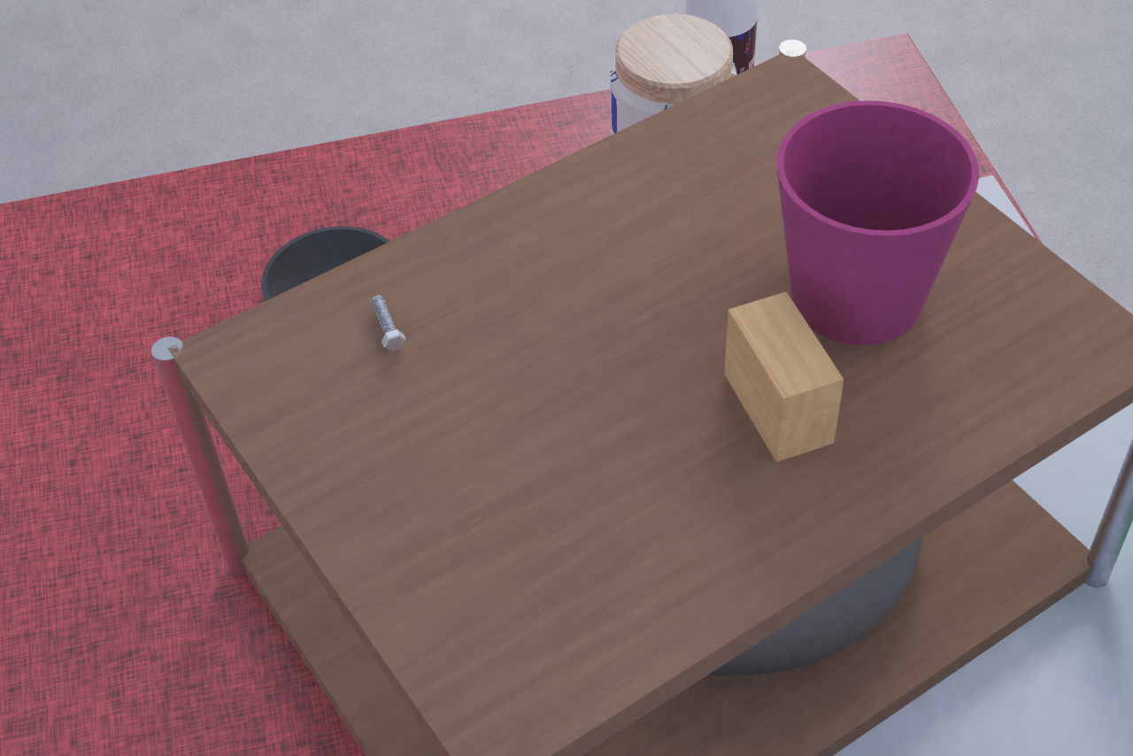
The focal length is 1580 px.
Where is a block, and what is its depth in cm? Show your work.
Position in the image: (782, 376)
Edge pixels: (742, 305), (824, 445)
Span in the image = sqrt((824 - 742)**2 + (445 - 305)**2) = 162 px
Real span ~ 7.0 cm
Depth = focal length * real span / span in the image = 1580 * 7.0 / 162 = 68.3 cm
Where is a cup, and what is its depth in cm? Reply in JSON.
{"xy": [871, 190], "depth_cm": 72.8}
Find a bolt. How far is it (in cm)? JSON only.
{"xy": [388, 326], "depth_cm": 72.5}
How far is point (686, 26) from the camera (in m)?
0.966
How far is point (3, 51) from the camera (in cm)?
238.3
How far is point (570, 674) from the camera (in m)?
0.613
